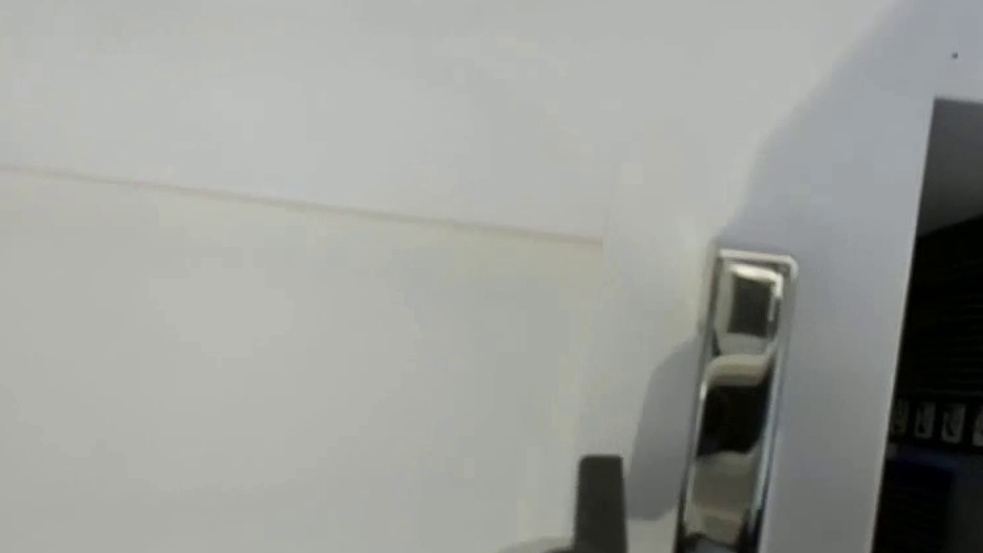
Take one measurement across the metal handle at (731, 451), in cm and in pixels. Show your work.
Physical span ~ 1.3 cm
Endpoints: (690, 446), (770, 457)
Span in pixels = sqrt((770 - 690)**2 + (457 - 446)**2) = 81 px
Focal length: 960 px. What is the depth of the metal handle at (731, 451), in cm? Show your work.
Depth = focal length * physical span / span in pixels = 960 * 1.3 / 81 = 15.4 cm
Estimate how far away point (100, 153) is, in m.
0.20
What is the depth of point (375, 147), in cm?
19.1
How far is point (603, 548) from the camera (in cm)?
13.1
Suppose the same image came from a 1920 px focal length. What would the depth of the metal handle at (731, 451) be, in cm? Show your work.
Depth = focal length * physical span / span in pixels = 1920 * 1.3 / 81 = 30.8 cm
